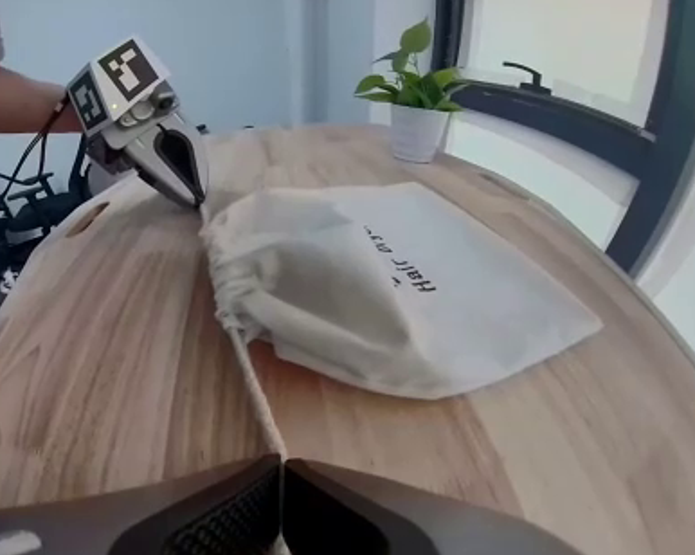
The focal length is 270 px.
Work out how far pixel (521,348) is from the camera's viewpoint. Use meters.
Roughly 0.173 m.
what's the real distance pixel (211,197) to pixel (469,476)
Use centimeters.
That's roughly 39.7 cm.
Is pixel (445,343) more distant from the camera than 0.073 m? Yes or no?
yes
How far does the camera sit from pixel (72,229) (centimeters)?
It's about 28.4 cm away.
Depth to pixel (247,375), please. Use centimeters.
Estimated at 13.5 cm.
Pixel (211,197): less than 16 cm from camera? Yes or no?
no
